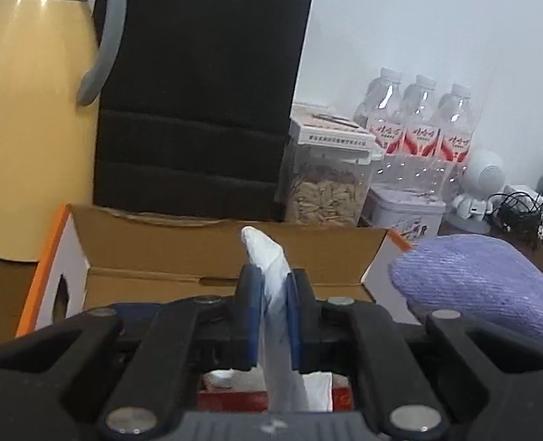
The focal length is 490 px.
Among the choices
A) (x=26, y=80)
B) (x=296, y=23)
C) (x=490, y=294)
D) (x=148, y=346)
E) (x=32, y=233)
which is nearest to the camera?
(x=148, y=346)

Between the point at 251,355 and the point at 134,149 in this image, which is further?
the point at 134,149

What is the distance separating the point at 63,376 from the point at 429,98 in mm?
731

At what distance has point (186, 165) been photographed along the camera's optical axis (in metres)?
0.581

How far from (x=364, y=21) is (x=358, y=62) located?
0.063 meters

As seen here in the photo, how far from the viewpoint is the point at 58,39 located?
376 mm

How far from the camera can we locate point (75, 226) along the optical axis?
16.60 inches

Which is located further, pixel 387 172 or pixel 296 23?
pixel 387 172

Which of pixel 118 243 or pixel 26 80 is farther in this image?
pixel 118 243

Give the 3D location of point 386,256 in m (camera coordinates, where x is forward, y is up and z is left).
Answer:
(0.496, -0.039, -0.119)

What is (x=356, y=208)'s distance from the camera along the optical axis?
0.624 metres

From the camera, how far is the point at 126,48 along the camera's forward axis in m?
0.519

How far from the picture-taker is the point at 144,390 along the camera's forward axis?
6.9 centimetres

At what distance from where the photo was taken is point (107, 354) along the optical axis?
0.085 metres

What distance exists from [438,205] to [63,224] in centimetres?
48.6

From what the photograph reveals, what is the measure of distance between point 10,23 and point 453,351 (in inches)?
16.79

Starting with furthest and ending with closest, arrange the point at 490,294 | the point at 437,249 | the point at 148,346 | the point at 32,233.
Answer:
the point at 32,233 > the point at 437,249 > the point at 490,294 > the point at 148,346

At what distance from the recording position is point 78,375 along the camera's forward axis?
73mm

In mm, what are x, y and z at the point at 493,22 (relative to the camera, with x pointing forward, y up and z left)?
(695, 319, -370)

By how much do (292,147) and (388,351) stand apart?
0.529 m

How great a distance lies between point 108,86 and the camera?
1.740ft

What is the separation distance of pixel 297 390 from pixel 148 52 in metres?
0.491

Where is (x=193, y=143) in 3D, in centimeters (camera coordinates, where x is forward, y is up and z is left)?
(57.2, 9.2, 9.3)
